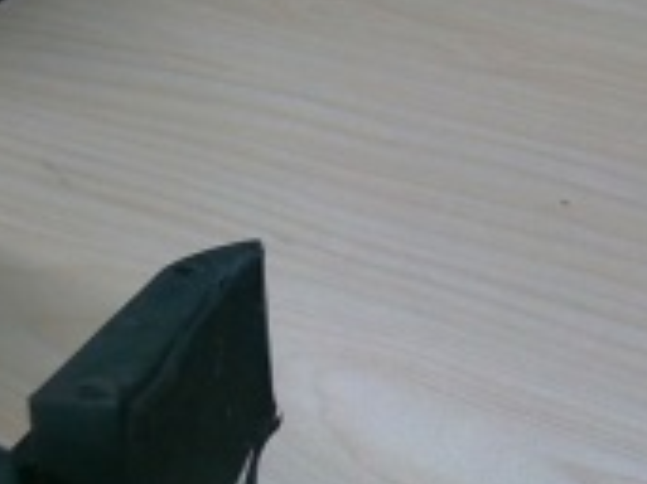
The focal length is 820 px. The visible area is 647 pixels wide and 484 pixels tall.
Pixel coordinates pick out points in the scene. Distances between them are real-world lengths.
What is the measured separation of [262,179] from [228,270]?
199 millimetres

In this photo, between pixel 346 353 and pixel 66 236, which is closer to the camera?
pixel 346 353

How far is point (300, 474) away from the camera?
0.674ft

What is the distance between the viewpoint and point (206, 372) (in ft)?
0.27

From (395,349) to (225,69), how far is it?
0.16 meters

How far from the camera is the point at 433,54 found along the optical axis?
0.34 metres

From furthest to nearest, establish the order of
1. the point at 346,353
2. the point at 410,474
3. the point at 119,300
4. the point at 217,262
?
1. the point at 119,300
2. the point at 346,353
3. the point at 410,474
4. the point at 217,262

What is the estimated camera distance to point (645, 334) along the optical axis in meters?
0.22

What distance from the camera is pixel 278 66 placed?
1.119 ft

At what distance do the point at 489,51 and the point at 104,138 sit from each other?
0.15 m

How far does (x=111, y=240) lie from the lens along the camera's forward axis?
276 mm

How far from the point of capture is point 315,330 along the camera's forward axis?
0.24 meters

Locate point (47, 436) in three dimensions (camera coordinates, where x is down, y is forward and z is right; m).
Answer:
(0.015, 0.070, -0.021)

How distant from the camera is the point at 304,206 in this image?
277 millimetres

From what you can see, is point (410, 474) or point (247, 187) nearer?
point (410, 474)

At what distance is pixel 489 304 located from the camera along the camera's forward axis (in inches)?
9.29

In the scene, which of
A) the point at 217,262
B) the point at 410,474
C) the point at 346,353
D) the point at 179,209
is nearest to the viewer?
the point at 217,262

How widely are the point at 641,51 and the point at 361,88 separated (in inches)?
4.61

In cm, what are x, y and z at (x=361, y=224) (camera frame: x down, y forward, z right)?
(-0.6, 26.8, 1.3)

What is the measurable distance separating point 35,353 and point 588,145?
188 mm

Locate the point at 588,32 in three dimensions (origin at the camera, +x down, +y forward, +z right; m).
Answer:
(-0.090, 0.336, 0.112)

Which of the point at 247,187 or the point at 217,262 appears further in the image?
the point at 247,187

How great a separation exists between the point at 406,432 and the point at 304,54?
0.616 feet
